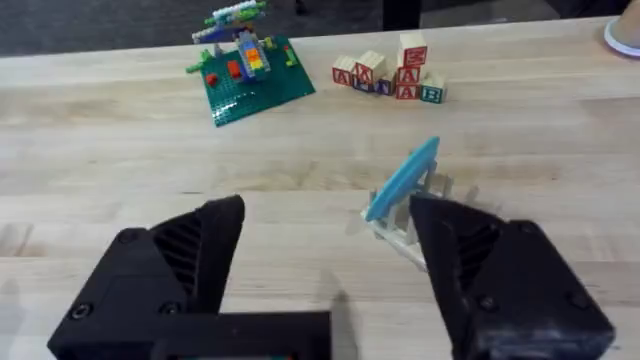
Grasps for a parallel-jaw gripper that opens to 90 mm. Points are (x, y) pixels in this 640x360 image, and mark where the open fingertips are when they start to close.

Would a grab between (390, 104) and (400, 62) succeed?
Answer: No

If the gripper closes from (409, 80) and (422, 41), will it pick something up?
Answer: Yes

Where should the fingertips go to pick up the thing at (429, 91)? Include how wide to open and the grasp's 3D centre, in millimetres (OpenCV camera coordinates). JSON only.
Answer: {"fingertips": [[385, 58], [436, 67]], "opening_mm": 68, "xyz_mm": [114, -149, 487]}

